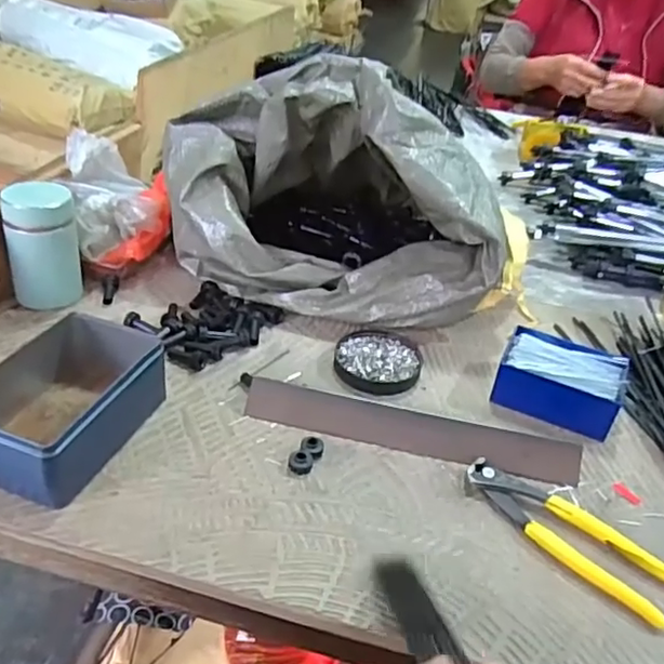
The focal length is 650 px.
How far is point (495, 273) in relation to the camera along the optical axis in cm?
63.9

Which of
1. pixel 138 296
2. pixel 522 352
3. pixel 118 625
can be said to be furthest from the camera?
pixel 118 625

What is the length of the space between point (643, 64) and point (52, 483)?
1733 mm

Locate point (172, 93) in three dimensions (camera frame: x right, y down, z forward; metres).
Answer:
(-0.234, -0.350, 0.956)

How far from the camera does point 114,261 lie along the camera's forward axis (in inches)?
28.15

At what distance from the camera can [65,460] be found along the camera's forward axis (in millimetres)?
457

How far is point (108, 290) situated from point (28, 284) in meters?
0.078

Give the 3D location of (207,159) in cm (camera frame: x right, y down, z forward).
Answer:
(-13.1, -18.1, 68.3)

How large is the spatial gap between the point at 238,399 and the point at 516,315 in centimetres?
35.8

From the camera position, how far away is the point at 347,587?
1.440 ft

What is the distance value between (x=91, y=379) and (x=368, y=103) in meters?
0.370

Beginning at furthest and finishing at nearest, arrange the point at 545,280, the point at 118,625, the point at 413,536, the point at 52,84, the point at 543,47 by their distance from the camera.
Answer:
1. the point at 52,84
2. the point at 543,47
3. the point at 118,625
4. the point at 545,280
5. the point at 413,536

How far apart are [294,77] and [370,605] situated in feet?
1.633

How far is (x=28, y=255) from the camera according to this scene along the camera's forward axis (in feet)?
2.112

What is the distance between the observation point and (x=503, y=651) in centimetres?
41.2

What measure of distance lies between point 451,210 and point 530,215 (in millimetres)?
442

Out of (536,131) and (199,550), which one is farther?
(536,131)

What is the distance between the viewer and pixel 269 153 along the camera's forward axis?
707mm

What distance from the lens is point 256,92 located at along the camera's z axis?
0.689 m

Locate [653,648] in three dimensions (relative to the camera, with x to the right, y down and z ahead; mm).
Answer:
(211, 207, 426)

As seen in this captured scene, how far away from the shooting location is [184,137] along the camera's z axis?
694 millimetres

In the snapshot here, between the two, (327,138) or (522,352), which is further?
(327,138)

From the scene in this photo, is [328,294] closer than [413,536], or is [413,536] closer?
[413,536]
